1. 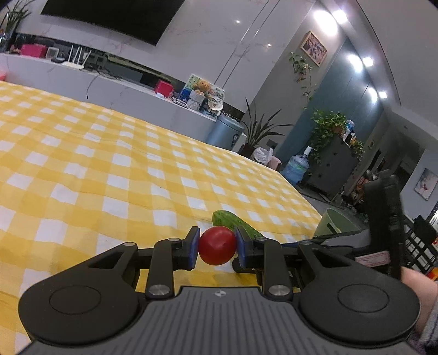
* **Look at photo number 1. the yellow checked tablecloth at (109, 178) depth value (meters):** 0.24
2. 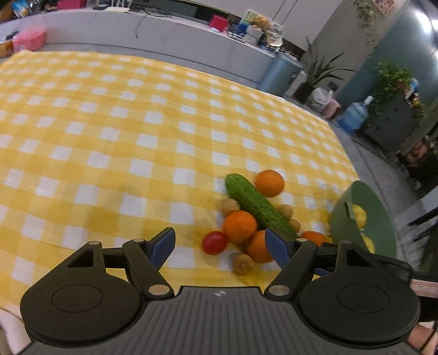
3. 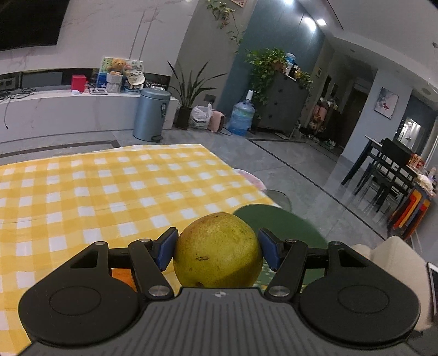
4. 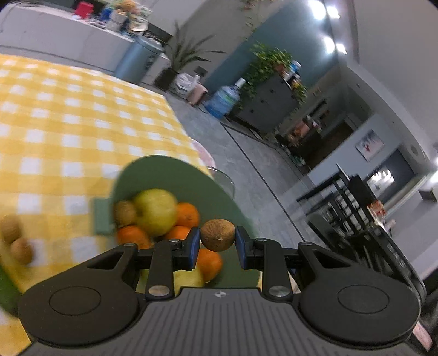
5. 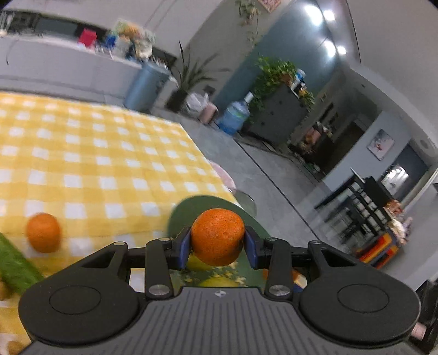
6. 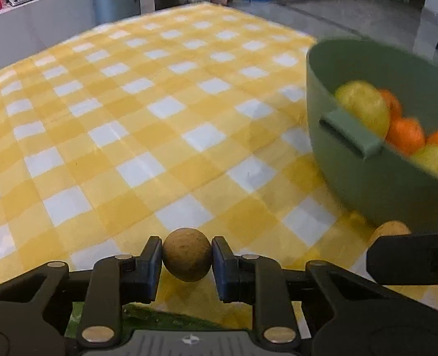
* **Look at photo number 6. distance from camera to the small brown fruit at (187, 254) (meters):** 0.13
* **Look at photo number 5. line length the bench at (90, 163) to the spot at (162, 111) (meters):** 1.67
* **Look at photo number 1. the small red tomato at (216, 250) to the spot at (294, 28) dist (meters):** 2.50
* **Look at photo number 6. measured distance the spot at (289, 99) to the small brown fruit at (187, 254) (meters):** 0.22
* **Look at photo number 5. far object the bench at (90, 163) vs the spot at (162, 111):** spot at (162, 111)
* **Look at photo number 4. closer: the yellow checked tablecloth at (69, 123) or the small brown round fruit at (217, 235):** small brown round fruit
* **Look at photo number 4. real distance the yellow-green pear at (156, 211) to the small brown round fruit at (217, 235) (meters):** 0.10
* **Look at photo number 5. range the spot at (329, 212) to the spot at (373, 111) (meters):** 3.13
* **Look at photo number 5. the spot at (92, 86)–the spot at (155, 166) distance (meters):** 1.36
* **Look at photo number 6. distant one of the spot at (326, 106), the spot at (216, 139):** spot at (216, 139)
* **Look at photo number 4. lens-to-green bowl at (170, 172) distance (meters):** 0.25
